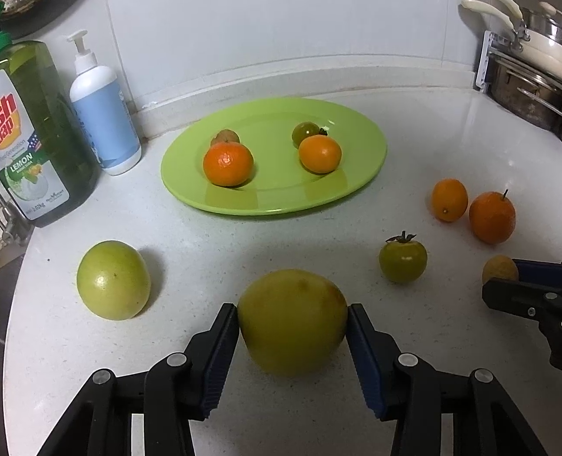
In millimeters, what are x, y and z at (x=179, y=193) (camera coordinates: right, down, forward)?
(-82, -29, 202)

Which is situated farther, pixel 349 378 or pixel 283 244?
pixel 283 244

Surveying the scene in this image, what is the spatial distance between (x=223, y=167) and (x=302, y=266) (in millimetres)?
98

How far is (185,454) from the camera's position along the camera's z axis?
0.039 m

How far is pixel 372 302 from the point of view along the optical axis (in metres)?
0.146

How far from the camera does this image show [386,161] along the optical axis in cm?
24.4

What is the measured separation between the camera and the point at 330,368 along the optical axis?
4.81 inches

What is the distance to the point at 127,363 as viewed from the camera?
0.422ft

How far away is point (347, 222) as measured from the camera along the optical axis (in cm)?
19.1

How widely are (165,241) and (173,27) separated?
0.286 metres

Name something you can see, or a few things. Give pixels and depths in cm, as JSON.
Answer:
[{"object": "white speckled counter", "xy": [286, 446], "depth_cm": 9.6}]

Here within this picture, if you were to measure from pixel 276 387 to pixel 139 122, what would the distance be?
1.192 ft

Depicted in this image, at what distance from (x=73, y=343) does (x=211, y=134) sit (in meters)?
0.253

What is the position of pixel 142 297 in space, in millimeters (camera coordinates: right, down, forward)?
(-84, 41, 142)

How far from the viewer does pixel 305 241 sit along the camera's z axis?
0.182m

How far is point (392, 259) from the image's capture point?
0.140m

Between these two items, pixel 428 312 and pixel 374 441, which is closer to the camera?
pixel 374 441

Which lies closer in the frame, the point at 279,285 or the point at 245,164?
the point at 279,285
